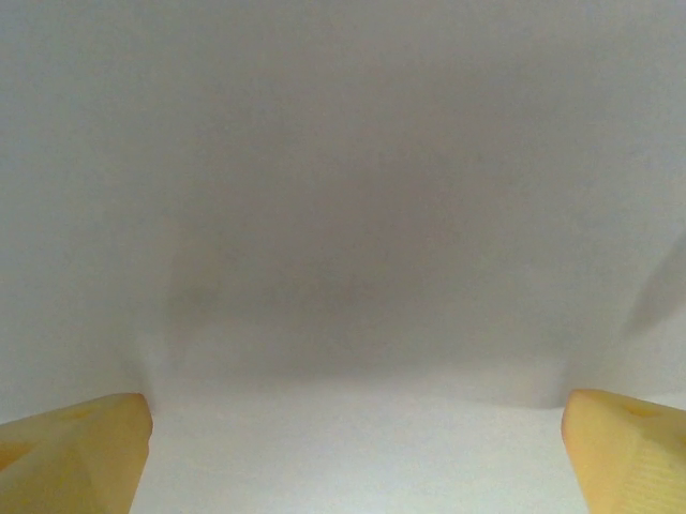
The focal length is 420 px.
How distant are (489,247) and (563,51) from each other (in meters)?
0.037

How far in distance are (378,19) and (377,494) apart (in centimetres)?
10.8

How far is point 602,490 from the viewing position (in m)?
0.080

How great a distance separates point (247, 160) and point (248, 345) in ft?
0.131

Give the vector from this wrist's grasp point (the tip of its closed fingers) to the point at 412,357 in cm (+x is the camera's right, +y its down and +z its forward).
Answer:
(1.3, -1.3, 0.0)

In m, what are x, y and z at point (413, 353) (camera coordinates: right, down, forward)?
(0.014, 0.021, 0.093)

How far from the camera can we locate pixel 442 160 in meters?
0.078

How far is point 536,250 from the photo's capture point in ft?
0.276

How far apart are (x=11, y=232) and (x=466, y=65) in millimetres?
92

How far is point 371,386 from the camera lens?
9.6cm

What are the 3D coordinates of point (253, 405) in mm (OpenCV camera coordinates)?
(-22, 34, 98)

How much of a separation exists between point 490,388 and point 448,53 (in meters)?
0.071

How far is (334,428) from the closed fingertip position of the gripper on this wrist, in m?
0.011

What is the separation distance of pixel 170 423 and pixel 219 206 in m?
0.056

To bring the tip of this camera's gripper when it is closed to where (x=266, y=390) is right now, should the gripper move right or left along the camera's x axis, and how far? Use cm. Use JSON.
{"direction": "left", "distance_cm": 2.0}

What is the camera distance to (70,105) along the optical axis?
0.242ft

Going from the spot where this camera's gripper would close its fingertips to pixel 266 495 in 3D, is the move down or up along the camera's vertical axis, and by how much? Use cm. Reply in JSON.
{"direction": "down", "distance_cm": 2.7}

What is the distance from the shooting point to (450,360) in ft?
0.307

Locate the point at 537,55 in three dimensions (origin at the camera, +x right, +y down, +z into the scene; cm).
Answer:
(3.2, -3.5, 7.1)

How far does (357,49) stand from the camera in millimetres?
71

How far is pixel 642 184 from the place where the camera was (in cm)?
7.9

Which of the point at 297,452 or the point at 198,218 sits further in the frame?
the point at 297,452

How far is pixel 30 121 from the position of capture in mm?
75

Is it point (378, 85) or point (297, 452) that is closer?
point (378, 85)
